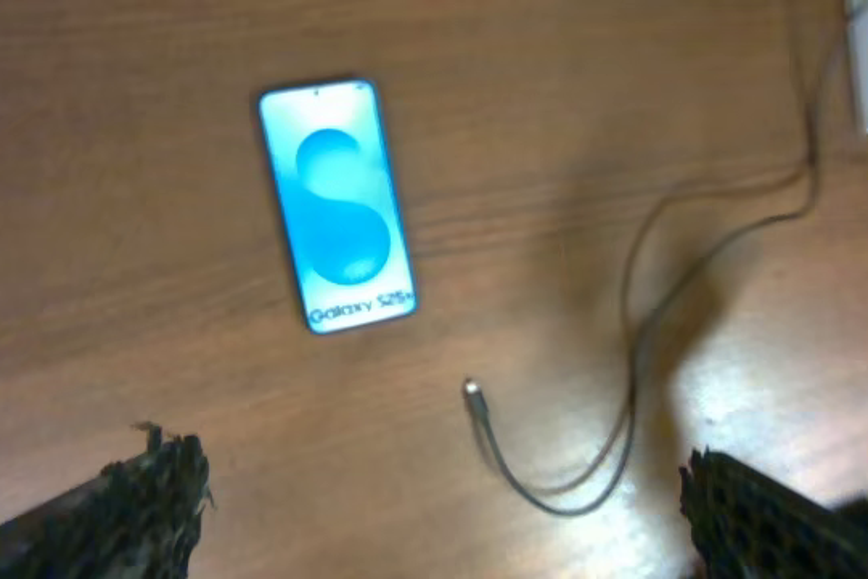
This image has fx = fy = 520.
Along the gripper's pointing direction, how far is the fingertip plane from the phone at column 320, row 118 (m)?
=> The phone at column 320, row 118: 0.279 m.
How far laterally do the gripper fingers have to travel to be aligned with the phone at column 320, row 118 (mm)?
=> That's 87 mm left.
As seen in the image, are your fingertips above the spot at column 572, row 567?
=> Yes.
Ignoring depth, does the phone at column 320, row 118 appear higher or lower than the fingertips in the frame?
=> The phone at column 320, row 118 is higher in the frame.
